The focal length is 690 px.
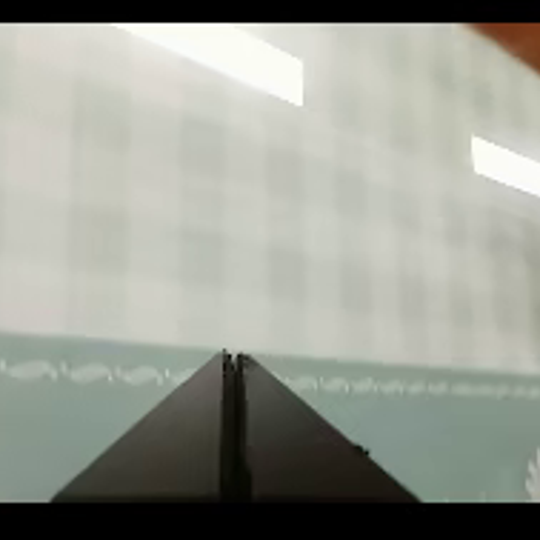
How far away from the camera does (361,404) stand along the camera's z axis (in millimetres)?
531

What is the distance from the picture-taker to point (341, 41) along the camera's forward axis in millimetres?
606

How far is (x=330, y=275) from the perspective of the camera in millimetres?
537

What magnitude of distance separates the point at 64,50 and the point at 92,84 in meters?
0.03

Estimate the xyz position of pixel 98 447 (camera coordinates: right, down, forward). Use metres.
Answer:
(-0.095, 0.098, 0.378)

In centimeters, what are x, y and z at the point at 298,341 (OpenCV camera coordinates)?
(2.1, 5.2, 49.9)

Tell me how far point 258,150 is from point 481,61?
0.39 m

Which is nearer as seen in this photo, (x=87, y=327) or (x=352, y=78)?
(x=87, y=327)

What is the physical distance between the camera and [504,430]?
657mm

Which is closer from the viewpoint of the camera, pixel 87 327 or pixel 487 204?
pixel 87 327

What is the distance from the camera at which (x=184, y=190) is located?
0.46m

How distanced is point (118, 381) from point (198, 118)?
0.631ft

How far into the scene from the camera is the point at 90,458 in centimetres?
37.3

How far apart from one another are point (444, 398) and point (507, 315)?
15.0 cm

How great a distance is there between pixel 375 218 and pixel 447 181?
5.10 inches

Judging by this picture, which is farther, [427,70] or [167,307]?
[427,70]

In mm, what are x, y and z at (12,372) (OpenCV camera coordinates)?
(-134, 54, 354)

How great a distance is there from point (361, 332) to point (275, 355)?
9.6 cm

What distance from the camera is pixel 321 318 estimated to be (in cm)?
52.1

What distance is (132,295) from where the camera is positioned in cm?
41.3

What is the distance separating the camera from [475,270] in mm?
683
